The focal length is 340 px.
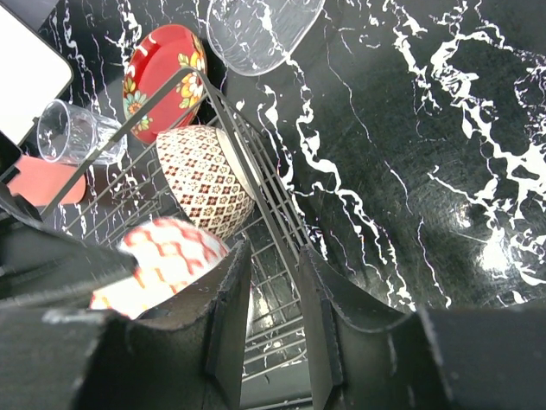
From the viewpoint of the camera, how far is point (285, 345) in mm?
354

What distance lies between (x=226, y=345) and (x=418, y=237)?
252mm

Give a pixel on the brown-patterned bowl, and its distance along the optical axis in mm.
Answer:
(204, 183), 263 mm

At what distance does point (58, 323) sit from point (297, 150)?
33.4cm

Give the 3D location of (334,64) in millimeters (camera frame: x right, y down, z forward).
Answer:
(62, -140, 338)

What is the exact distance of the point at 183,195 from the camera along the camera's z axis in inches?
10.29

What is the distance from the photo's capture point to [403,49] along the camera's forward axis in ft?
0.997

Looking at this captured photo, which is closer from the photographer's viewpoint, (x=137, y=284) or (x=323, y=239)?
(x=137, y=284)

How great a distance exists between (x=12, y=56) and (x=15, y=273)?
515 mm

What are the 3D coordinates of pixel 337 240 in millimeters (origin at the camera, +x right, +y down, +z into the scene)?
(63, 34, 332)

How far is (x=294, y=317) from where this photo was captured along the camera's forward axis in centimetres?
33.8

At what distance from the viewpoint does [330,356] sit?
0.200 feet

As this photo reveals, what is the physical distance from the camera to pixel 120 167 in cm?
51.3

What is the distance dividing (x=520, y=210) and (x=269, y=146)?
9.41 inches

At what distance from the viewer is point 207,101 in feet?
1.387

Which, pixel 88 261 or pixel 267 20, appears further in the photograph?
pixel 267 20

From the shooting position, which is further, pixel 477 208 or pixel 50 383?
pixel 477 208

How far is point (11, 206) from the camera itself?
0.198m
